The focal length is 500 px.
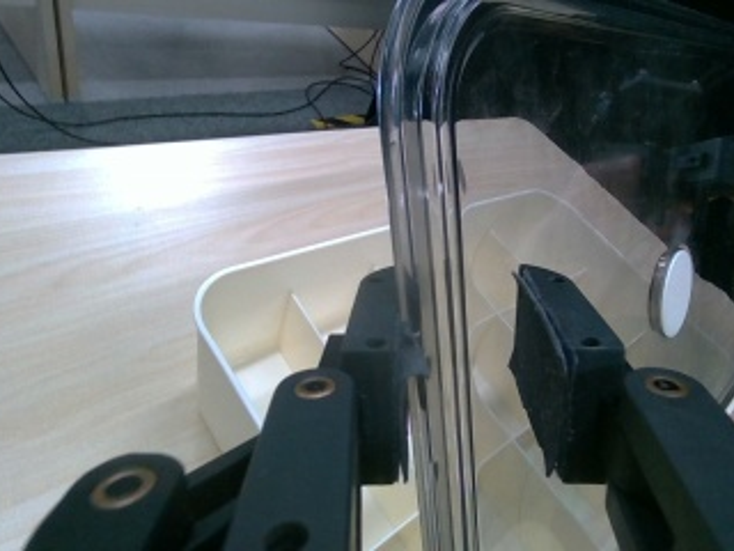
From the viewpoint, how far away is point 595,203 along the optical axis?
0.19 metres

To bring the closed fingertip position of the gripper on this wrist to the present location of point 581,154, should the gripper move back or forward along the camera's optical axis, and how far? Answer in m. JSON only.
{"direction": "forward", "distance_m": 0.073}

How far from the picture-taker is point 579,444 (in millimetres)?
74

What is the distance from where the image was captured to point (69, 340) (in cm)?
27.0

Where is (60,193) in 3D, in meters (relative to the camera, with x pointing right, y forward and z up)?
(-0.192, 0.333, 0.051)

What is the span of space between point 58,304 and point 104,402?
0.216ft

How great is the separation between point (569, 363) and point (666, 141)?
0.21 meters

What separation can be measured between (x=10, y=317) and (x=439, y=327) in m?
0.27

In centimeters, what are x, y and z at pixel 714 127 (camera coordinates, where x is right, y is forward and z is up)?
(19.6, 26.2, 8.4)

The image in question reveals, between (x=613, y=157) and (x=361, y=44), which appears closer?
(x=613, y=157)

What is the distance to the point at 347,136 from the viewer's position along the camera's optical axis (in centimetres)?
48.3

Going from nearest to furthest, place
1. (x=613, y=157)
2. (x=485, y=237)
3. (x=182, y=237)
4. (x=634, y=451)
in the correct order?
(x=634, y=451), (x=485, y=237), (x=613, y=157), (x=182, y=237)

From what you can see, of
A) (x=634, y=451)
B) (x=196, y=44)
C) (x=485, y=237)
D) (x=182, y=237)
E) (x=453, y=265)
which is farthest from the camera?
(x=196, y=44)

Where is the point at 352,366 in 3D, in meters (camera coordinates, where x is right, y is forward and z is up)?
(-0.002, 0.078, -0.014)

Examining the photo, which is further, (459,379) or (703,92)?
(703,92)

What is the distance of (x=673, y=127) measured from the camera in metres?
0.23

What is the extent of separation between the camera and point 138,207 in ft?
1.13

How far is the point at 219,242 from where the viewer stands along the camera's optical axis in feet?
1.14

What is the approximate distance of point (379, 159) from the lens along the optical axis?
0.47 meters

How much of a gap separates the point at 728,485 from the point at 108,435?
0.848 ft

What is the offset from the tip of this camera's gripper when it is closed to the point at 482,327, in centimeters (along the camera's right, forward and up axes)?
(1.2, 2.5, -0.7)

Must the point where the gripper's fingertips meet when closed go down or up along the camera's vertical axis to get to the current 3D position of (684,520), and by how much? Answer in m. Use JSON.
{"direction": "down", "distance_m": 0.017}

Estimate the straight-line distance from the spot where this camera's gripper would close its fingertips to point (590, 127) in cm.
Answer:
11.8

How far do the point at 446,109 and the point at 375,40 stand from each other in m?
2.03

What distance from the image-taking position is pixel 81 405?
0.822 feet

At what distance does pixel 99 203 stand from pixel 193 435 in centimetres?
17.2

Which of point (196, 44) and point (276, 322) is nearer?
point (276, 322)
